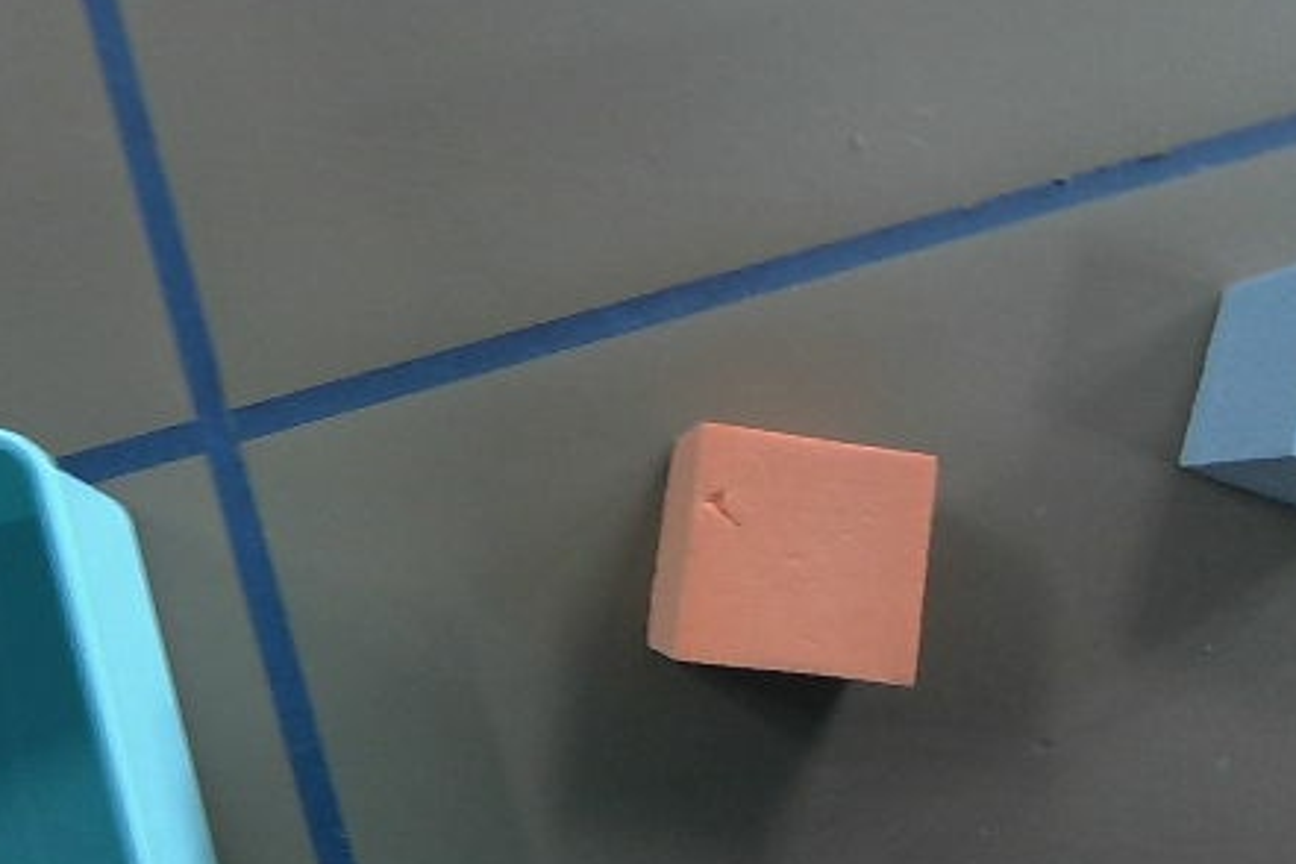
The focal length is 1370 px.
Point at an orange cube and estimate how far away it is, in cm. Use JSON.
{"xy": [794, 539], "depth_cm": 34.6}
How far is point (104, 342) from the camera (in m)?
0.389
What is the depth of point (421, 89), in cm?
40.6
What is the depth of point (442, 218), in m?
0.404
